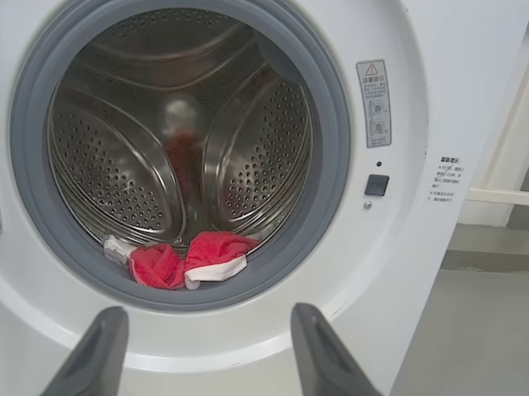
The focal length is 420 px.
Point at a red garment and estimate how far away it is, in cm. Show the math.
Location: (156, 263)
Opposite edges: (129, 266), (183, 266)
Span in the image = 183 - 129 = 54 px
Actual span ≈ 6.6 cm
Depth = focal length · actual span / span in the image = 420 · 6.6 / 54 = 51.3 cm
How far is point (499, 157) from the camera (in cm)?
140.3
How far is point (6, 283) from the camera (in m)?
0.457
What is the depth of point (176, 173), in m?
0.798
